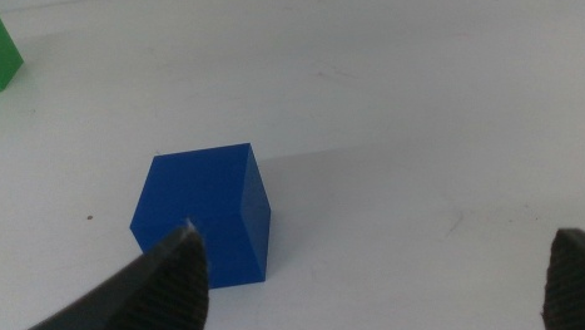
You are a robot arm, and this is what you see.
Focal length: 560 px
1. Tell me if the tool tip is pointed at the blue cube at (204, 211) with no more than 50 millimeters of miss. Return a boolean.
False
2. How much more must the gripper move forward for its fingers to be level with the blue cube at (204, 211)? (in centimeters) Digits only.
11.9
